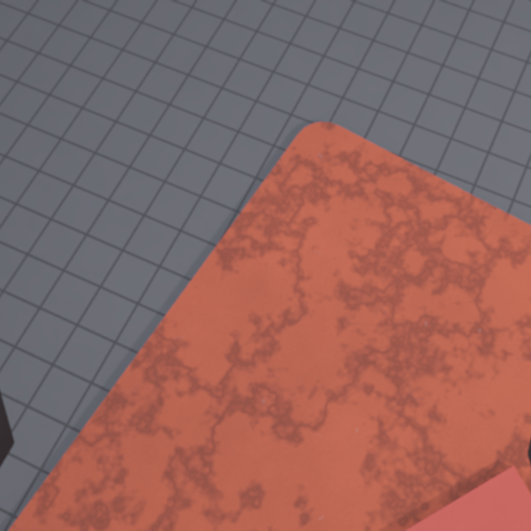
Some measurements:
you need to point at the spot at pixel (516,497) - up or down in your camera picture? Down.
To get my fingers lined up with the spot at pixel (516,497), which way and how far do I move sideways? 6.7 centimetres right.
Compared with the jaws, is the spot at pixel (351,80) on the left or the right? Right.
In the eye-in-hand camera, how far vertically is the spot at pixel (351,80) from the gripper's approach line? 0.9 centimetres up.
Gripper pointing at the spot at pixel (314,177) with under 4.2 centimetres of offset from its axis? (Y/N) Y.
